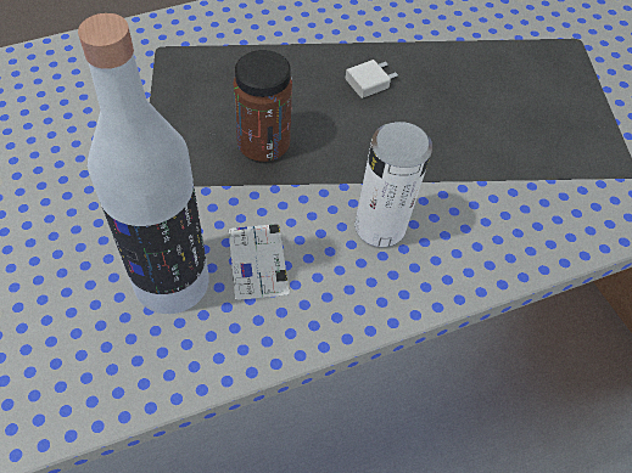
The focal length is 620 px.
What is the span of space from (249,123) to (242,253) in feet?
0.45

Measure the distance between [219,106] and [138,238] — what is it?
0.31 metres

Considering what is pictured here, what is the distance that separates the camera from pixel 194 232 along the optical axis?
524 millimetres

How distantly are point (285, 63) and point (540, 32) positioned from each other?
404mm

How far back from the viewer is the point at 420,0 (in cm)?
88.7

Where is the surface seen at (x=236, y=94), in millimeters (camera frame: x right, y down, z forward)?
(-81, -145, 639)

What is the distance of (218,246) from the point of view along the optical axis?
25.34 inches

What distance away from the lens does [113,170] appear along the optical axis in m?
0.43

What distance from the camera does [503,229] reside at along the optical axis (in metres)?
0.68

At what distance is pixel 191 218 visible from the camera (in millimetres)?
507

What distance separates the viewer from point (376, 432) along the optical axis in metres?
1.49

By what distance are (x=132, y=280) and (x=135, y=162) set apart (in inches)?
6.70

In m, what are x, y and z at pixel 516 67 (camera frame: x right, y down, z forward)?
(0.250, -0.212, 0.819)

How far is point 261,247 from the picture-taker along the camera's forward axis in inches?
25.40

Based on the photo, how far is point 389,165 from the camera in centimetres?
54.9

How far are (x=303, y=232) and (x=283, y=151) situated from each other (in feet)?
0.34

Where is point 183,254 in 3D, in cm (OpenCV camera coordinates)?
(-11.4, 1.5, 52.6)
